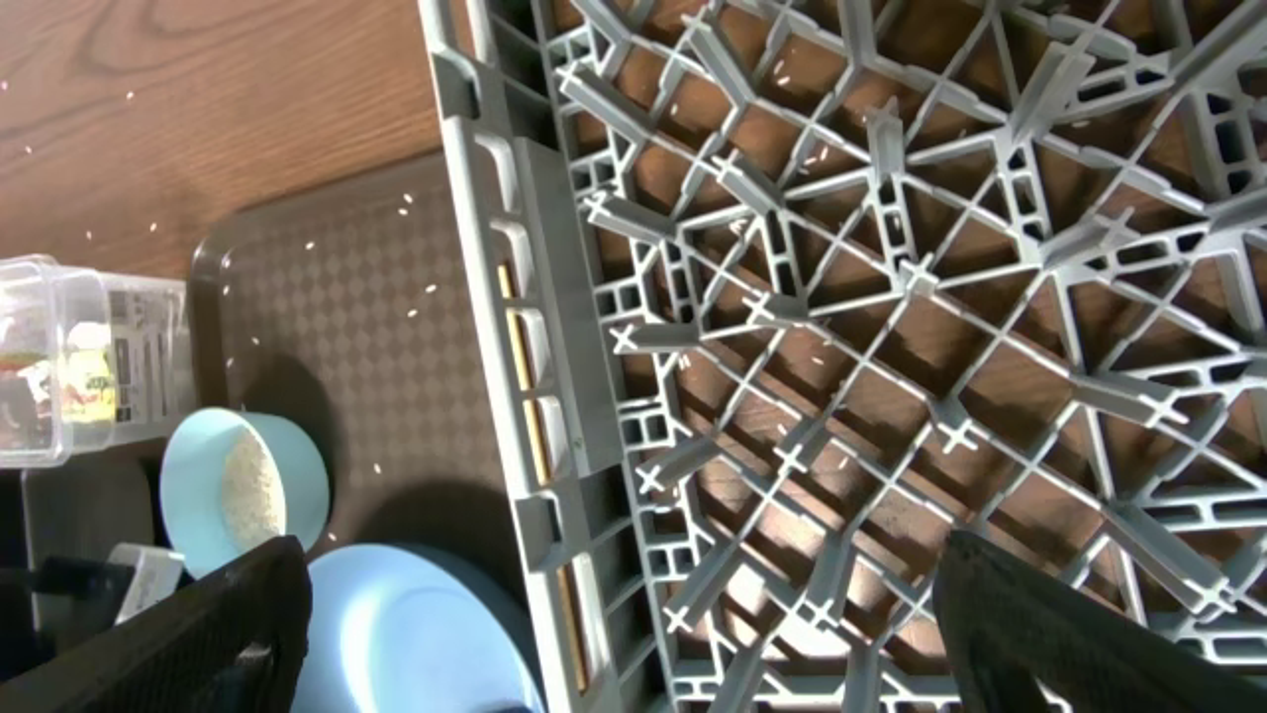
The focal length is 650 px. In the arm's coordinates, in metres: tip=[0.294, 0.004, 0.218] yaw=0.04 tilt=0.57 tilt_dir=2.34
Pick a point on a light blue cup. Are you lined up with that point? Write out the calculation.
Light blue cup: at (208, 432)
Spot straight below the gripper: (813, 426)
Gap right in the picture ≈ -0.385 m
Gap up in the picture ≈ -0.026 m
Picture right, in the arm's axes = (cos(yaw), sin(yaw)) = (cos(0.04), sin(0.04)) = (0.999, 0.040)
Picture up, in the arm's axes = (-sin(yaw), cos(yaw)) = (-0.040, 0.999)
Move = gap right * picture right + gap up * picture up = -0.385 * (0.999, 0.040) + (-0.026) * (-0.040, 0.999) = (-0.384, -0.041) m
New position = tip + move = (0.294, 0.004) + (-0.384, -0.041) = (-0.090, -0.037) m
Distance to move = sqrt((-0.384)^2 + (-0.041)^2) = 0.386 m
Lined up (within 0.02 m)? 0.386 >= 0.02, so no
